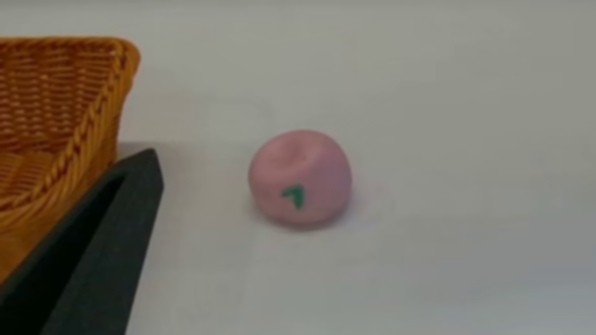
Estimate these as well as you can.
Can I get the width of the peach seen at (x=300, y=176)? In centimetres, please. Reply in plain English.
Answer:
The width across the peach seen at (x=300, y=176) works out to 5.9 centimetres.
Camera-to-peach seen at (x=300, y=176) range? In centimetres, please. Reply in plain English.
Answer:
The camera depth at the peach seen at (x=300, y=176) is 35.0 centimetres.
